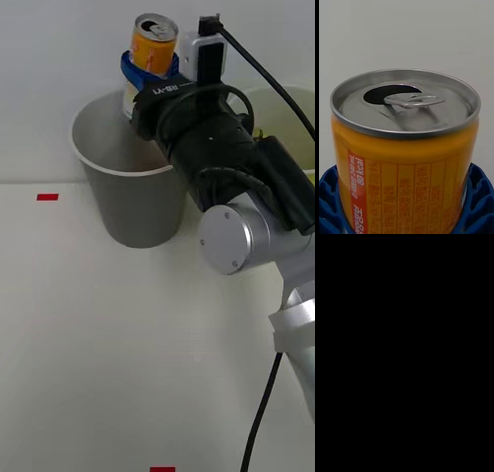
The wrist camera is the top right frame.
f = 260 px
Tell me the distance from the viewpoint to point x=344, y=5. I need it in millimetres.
243 millimetres
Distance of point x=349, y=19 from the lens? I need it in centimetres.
24.6 centimetres
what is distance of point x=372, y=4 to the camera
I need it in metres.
0.234 metres
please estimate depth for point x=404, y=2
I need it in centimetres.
22.4 centimetres
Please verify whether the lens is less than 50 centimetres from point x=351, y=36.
yes
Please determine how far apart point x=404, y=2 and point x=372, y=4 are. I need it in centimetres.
3.2 centimetres
